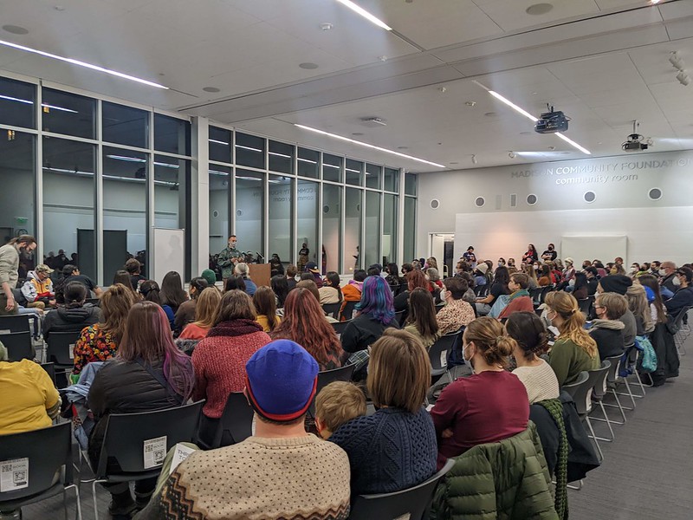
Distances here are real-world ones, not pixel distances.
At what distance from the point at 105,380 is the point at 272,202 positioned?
10.8 meters

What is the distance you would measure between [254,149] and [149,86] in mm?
4090

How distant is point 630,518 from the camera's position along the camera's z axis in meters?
2.94

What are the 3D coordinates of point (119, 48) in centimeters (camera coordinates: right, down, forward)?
(-313, -290, 674)

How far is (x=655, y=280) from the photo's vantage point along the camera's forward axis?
6.02 m

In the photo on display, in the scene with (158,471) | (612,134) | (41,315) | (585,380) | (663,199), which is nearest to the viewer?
(158,471)

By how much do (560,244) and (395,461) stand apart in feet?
50.8

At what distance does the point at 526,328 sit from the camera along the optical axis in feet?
8.51

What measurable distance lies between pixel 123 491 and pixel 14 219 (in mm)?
7280

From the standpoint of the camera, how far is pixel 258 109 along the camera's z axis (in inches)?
390

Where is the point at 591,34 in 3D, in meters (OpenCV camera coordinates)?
(3.07, -2.83, 6.15)

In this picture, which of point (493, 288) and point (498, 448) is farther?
point (493, 288)

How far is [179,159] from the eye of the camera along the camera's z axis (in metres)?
10.5

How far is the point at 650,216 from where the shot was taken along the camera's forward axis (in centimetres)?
1405

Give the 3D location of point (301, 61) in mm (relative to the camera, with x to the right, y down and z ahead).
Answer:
(-658, -2919, 7223)

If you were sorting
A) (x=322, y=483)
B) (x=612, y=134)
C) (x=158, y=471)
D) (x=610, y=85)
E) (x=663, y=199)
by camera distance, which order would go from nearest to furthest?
(x=322, y=483)
(x=158, y=471)
(x=610, y=85)
(x=612, y=134)
(x=663, y=199)

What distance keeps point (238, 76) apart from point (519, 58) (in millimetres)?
4296

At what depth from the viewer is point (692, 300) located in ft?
21.1

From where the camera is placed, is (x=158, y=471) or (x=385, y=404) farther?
(x=158, y=471)

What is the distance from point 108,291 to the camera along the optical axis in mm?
3125

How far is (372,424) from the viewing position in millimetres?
1589

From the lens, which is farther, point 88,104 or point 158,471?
point 88,104

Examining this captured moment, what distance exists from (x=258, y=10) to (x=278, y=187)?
7.66 metres
